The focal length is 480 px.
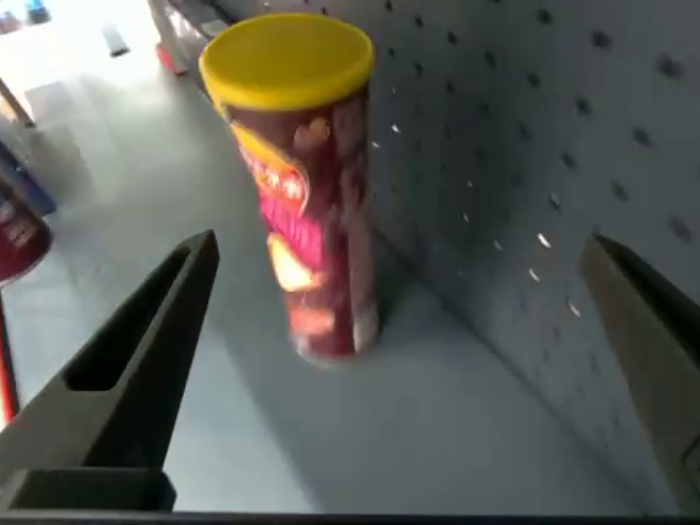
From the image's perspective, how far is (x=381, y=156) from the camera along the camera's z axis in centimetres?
33.2

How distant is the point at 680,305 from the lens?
0.089 m

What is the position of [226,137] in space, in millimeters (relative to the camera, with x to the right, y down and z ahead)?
(-135, -137, 528)

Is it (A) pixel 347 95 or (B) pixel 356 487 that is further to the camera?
(B) pixel 356 487

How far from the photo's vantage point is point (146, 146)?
529 mm

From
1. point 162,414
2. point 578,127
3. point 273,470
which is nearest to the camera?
point 162,414

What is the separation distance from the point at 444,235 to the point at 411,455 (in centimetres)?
14.3

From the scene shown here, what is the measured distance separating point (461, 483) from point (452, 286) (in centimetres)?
12.8

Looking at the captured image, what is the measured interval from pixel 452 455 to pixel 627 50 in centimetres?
24.0

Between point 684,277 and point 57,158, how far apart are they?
583 mm

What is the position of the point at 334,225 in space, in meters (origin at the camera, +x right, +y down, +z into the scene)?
(-0.007, -0.018, 0.234)

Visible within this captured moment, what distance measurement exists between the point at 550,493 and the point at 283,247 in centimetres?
21.4

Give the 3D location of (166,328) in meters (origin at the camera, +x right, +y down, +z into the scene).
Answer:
(-0.035, 0.013, 0.093)

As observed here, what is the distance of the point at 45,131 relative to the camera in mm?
566

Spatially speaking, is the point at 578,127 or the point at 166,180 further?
the point at 166,180

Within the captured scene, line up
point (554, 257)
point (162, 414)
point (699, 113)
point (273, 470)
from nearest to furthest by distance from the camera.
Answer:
point (162, 414)
point (699, 113)
point (554, 257)
point (273, 470)

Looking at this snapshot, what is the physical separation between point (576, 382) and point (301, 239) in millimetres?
179

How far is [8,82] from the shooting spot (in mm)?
532

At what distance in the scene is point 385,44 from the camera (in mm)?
264

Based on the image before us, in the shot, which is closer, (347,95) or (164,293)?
(164,293)

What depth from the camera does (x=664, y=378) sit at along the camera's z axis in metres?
0.086

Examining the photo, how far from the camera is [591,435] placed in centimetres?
28.2

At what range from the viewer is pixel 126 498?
0.205 ft
